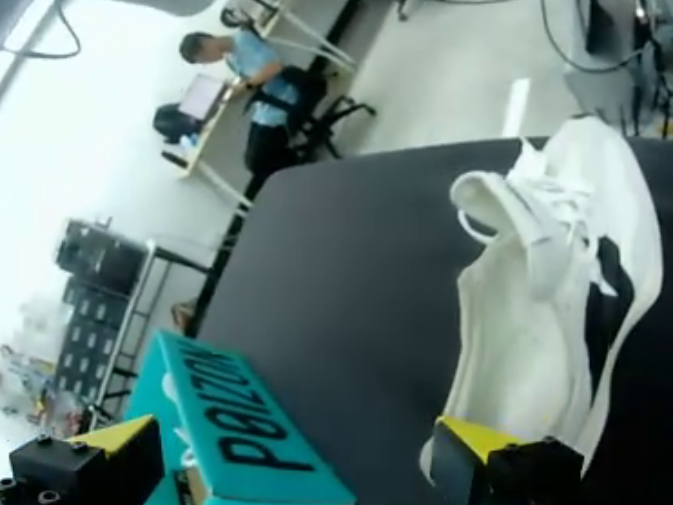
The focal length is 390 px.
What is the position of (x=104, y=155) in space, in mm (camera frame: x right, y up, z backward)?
(-1809, 803, -2563)

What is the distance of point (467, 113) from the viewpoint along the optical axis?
5.287 feet

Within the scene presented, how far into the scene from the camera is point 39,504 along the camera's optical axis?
0.145 ft

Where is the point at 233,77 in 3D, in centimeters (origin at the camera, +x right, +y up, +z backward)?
(-82.3, 146.7, -286.5)

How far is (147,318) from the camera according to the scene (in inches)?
114.47

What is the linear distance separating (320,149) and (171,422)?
215.5 cm

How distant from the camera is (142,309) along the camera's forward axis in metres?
2.88

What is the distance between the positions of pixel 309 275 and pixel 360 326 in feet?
0.54

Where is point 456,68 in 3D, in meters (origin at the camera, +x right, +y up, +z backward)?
(0.651, 0.980, -1.807)

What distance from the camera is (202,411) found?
1.199ft

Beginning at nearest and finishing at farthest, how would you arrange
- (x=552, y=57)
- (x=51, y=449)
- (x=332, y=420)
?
(x=51, y=449) → (x=332, y=420) → (x=552, y=57)

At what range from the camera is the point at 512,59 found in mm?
1492

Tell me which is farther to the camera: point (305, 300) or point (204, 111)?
point (204, 111)

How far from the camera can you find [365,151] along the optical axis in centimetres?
218.1

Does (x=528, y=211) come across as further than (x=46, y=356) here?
No

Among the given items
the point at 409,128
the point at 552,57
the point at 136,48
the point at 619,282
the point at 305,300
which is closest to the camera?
the point at 619,282

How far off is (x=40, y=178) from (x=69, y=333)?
1.25 meters

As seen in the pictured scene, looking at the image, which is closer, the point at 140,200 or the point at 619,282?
the point at 619,282

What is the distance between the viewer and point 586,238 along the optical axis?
185 mm

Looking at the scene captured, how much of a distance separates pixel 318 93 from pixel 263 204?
5.064ft

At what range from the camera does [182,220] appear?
2.95m

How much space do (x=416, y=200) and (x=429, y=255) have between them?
0.276 ft

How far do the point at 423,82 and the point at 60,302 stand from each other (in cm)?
288.0
